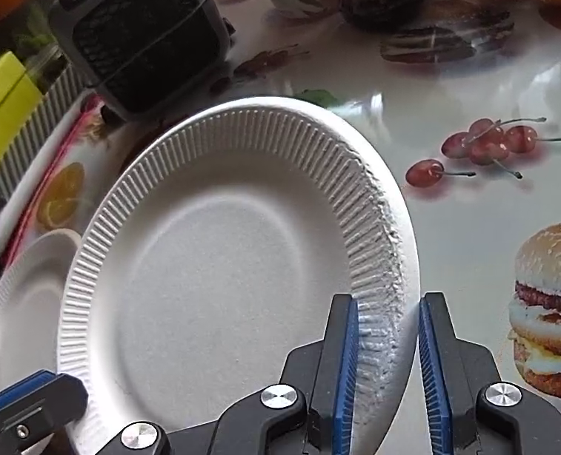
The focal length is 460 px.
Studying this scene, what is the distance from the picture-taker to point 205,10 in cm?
32.1

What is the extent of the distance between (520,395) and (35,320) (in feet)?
1.045

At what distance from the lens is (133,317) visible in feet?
0.637

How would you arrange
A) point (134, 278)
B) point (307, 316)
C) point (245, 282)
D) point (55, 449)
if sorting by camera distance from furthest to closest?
point (55, 449) → point (134, 278) → point (245, 282) → point (307, 316)

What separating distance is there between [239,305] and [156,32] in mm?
237

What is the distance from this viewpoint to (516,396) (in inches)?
2.88

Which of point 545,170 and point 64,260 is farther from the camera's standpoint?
point 64,260

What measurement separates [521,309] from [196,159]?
149 mm

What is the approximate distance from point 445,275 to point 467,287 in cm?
1.1

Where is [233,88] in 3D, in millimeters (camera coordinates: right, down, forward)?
(-38, -105, 339)

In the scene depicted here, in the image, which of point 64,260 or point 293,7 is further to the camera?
point 293,7

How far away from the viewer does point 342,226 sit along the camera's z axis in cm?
14.7

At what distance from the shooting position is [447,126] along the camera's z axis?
0.737 feet

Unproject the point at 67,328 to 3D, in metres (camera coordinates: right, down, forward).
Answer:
(-0.102, 0.048, 0.196)

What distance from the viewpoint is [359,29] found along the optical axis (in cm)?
31.3

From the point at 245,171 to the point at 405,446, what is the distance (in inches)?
4.88

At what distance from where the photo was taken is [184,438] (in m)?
0.081

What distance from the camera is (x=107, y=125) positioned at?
15.93 inches

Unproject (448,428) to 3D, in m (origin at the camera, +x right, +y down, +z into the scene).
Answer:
(0.028, 0.037, 0.072)

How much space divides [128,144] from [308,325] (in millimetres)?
279

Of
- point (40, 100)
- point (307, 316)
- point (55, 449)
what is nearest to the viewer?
point (307, 316)

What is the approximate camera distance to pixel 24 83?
19.37 inches

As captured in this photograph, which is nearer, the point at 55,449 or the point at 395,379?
the point at 395,379
